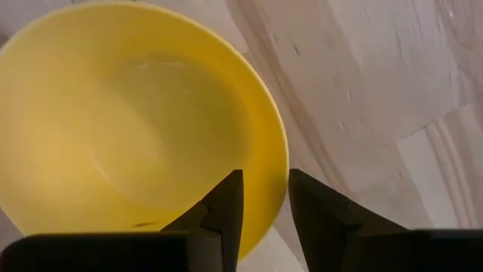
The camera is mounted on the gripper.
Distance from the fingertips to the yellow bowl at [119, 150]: 8cm.
